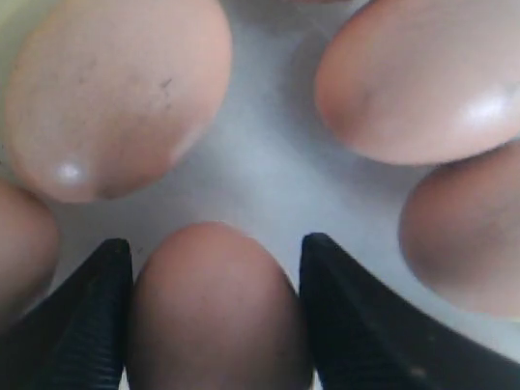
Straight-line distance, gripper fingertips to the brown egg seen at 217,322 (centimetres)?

2.8

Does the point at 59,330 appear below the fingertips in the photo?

yes

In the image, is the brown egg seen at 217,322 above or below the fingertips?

below

